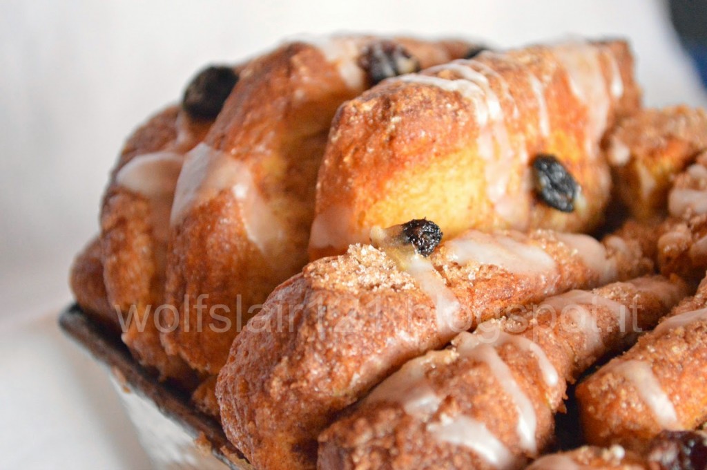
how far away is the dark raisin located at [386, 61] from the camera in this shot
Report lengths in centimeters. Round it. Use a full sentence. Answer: The dark raisin located at [386, 61] appears at a camera distance of 22 cm.
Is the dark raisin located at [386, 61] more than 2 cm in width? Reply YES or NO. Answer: NO
